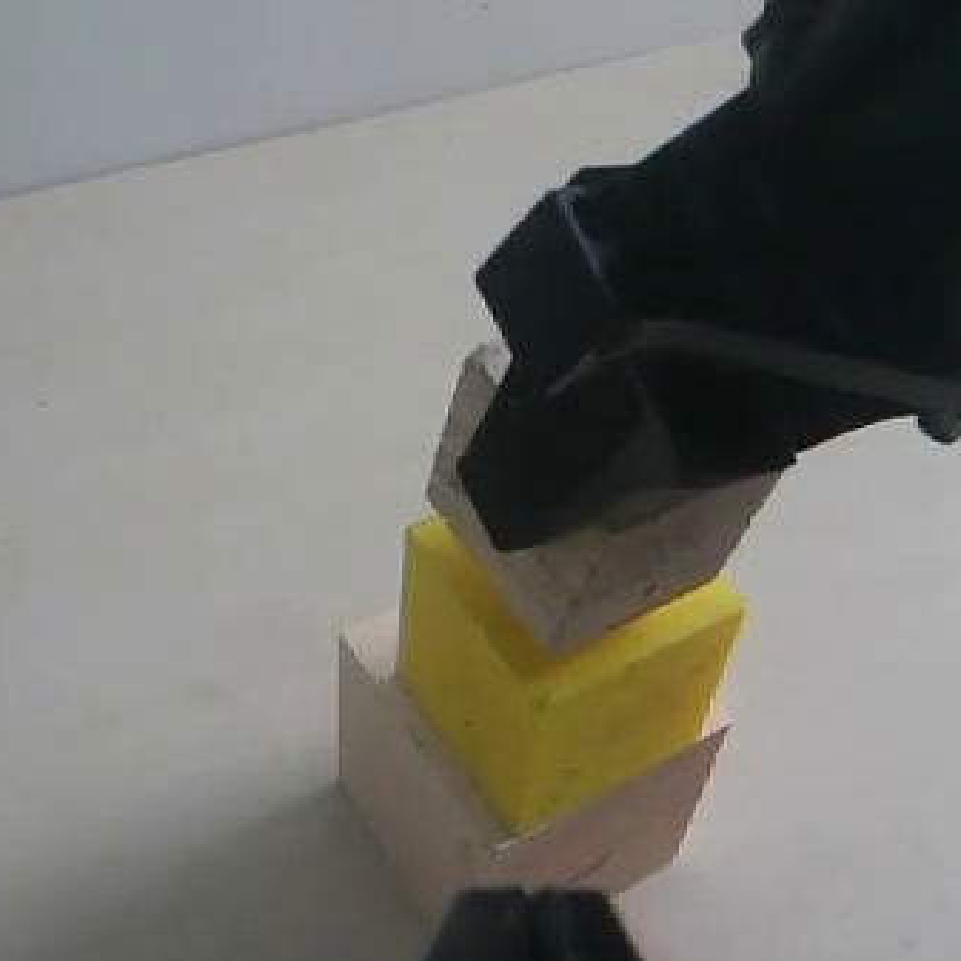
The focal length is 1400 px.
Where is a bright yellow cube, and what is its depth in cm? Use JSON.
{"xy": [548, 728], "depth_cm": 31.9}
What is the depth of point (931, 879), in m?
0.452
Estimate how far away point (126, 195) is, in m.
0.618
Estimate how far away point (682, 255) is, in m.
0.226
